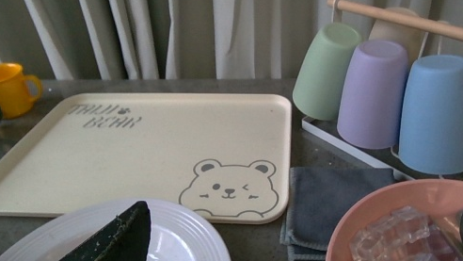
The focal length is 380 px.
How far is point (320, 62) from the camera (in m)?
0.43
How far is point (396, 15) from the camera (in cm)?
43.5
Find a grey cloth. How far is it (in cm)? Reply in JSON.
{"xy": [324, 193], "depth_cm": 41.6}
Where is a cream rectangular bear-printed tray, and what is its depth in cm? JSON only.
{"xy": [206, 153], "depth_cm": 50.4}
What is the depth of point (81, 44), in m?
0.69
